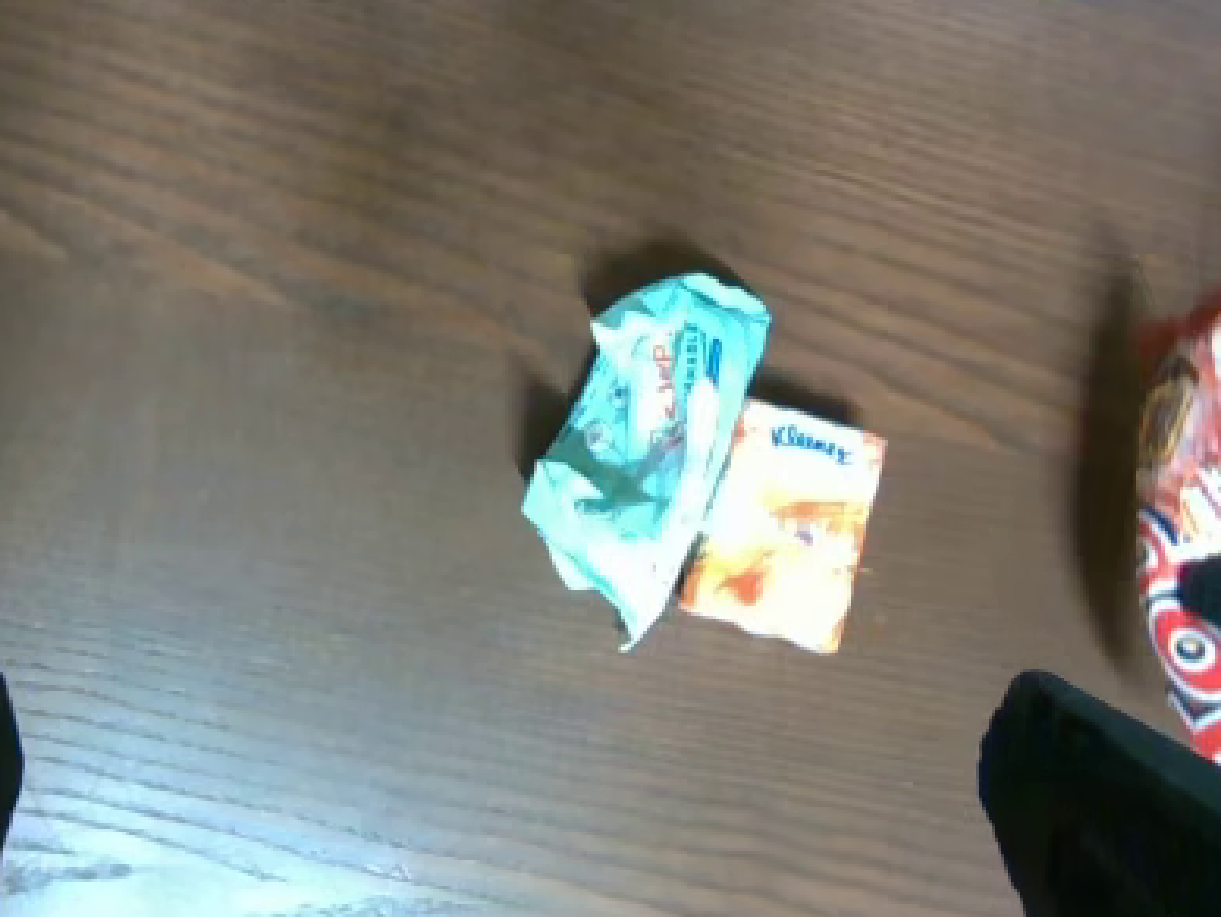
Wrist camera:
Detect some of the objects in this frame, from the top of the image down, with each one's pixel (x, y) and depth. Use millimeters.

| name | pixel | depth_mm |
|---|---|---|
| light blue candy wrapper | [623, 494] | 311 |
| orange and white packet | [779, 551] | 325 |

